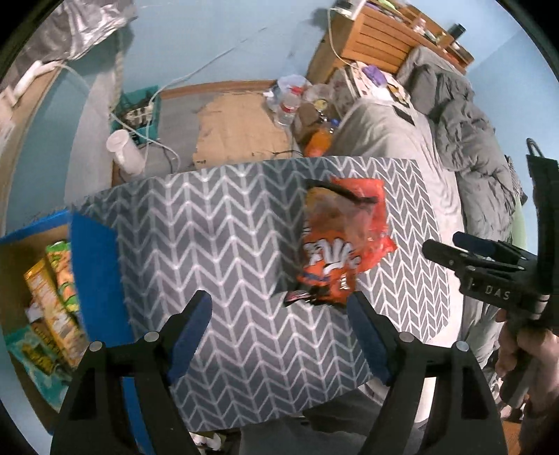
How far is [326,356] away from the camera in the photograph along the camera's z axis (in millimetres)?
273

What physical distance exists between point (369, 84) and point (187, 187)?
1.02 m

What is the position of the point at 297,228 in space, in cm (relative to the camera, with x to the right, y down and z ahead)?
(2.8, -1.0, 29.9)

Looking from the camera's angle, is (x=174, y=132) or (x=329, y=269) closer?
(x=329, y=269)

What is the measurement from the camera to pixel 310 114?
948mm

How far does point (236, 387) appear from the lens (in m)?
0.24

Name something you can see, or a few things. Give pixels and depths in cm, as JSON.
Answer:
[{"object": "cardboard sheet", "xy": [237, 129], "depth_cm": 107.2}, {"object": "grey chevron table", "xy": [217, 245], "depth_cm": 26.9}, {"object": "orange bag", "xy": [332, 252], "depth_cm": 22.9}, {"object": "cardboard box", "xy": [94, 263], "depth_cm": 16.7}, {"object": "white cylinder", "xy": [126, 150], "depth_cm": 69.7}]

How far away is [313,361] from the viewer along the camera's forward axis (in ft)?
0.88

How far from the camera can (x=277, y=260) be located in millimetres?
284

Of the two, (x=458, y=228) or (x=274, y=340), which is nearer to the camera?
(x=274, y=340)

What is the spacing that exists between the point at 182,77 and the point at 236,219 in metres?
1.18

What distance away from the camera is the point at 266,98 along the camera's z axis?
1.15 metres

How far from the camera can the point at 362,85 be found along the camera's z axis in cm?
78.1

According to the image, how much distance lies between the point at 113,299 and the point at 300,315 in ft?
0.81

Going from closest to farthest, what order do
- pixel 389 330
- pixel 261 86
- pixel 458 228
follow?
pixel 389 330 < pixel 458 228 < pixel 261 86

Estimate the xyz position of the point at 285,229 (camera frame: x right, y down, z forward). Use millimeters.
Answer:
(11, -8, 294)

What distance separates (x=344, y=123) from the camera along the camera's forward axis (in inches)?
35.75

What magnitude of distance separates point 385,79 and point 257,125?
75.4cm
